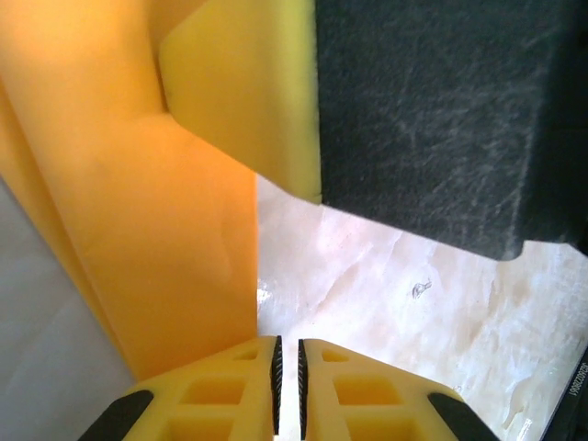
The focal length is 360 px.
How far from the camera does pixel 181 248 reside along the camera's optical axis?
83mm

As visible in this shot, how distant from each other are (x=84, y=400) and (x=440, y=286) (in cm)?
13.9

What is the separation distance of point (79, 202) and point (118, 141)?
1.4cm

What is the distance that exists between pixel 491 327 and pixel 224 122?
20.1 cm

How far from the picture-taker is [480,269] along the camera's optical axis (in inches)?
7.20

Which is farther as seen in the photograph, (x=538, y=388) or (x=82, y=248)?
(x=538, y=388)

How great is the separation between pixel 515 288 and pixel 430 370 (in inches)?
3.80

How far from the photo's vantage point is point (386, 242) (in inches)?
5.17

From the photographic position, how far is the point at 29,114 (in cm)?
6.3

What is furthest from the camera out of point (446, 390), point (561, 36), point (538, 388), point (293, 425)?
point (538, 388)

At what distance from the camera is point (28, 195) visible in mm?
64

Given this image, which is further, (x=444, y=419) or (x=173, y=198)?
(x=173, y=198)

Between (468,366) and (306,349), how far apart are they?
0.145 m

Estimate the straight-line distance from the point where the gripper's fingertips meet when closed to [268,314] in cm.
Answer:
1.3

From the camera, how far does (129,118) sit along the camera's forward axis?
0.238ft

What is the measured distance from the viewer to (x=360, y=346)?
0.128 meters

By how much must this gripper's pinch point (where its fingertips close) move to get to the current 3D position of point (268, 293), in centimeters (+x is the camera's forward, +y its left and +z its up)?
(0.6, 0.6, 1.5)

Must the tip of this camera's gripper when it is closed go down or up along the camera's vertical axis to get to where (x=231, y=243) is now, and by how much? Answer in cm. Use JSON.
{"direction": "up", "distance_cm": 2.9}

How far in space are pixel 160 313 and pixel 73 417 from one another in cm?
2.6

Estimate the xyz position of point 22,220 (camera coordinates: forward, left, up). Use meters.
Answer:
(0.064, 0.047, 0.000)

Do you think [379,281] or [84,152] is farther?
[379,281]

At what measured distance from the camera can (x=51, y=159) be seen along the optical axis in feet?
0.214

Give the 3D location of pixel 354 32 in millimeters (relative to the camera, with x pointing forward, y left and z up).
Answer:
(45, -8, 24)

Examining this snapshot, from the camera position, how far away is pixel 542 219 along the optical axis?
58 millimetres

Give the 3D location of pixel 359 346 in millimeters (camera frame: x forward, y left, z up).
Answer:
(128, -25, -44)

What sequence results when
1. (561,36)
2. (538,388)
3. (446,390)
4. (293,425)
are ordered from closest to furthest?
(561,36) → (446,390) → (293,425) → (538,388)

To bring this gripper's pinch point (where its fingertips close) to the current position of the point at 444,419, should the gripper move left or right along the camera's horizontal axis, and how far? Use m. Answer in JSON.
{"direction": "right", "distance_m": 0.024}
